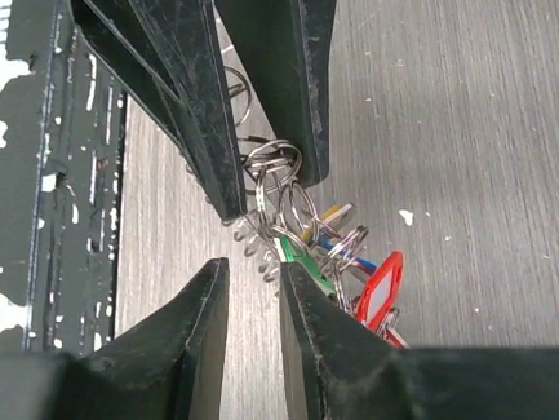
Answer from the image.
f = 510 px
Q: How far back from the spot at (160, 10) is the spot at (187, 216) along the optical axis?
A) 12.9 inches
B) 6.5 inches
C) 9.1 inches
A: C) 9.1 inches
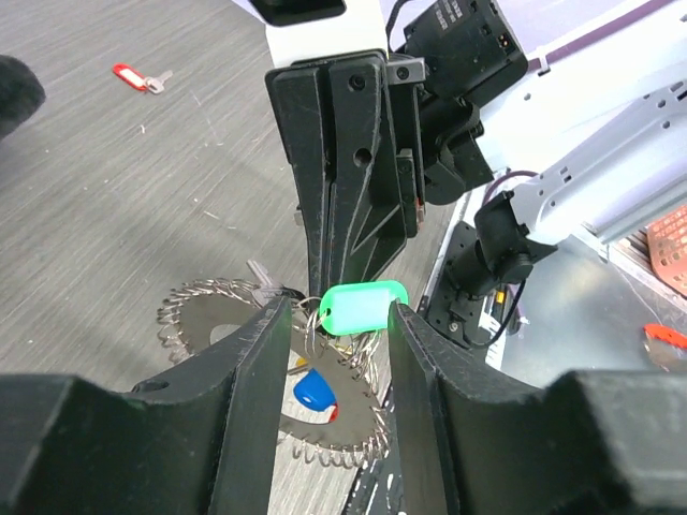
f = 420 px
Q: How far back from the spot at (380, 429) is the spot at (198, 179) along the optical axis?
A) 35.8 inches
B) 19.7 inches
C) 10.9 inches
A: C) 10.9 inches
